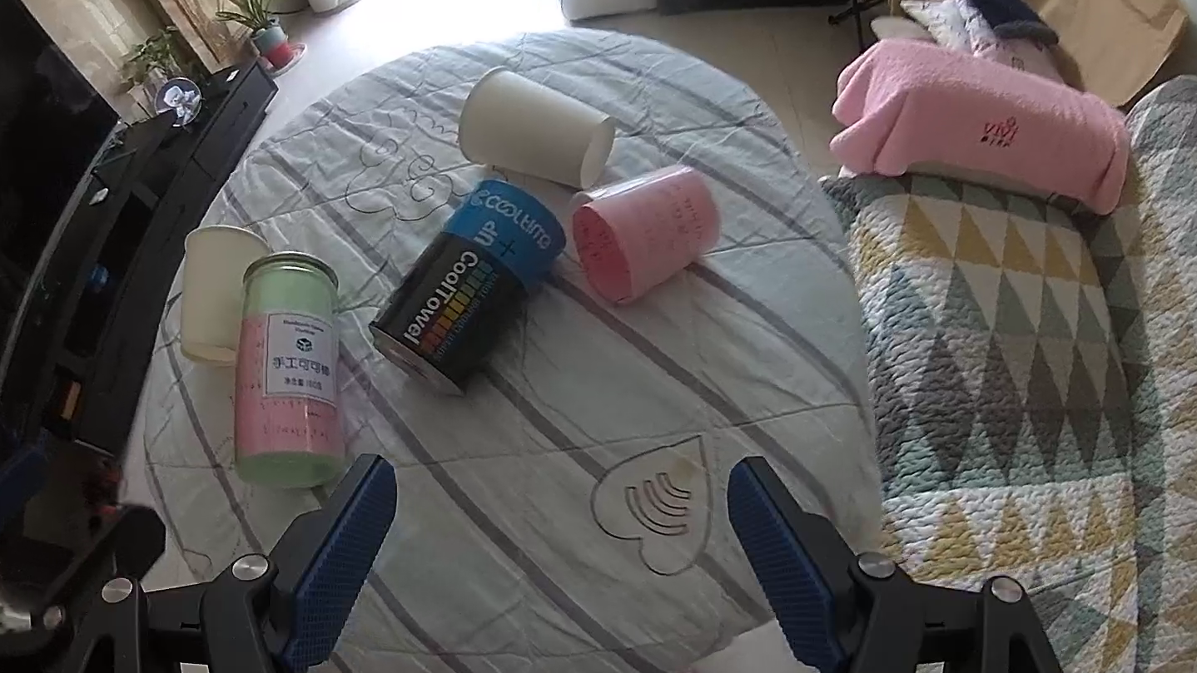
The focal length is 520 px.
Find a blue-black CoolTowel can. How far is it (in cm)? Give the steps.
Pixel: (469, 285)
Endpoints: (423, 250), (517, 317)
Apparent size = √((517 - 423)² + (317 - 250)²) = 115 px
Real size ≈ 6.2 cm
Depth = focal length × real size / apparent size = 520 × 6.2 / 115 = 28.0 cm
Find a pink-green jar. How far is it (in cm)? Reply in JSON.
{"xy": [288, 368], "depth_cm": 25.3}
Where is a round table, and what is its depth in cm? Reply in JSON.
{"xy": [586, 427], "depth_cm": 26.9}
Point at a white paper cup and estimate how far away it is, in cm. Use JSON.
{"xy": [213, 294], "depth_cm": 29.9}
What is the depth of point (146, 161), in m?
1.197
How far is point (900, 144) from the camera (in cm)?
61.7
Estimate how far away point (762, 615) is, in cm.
23.1
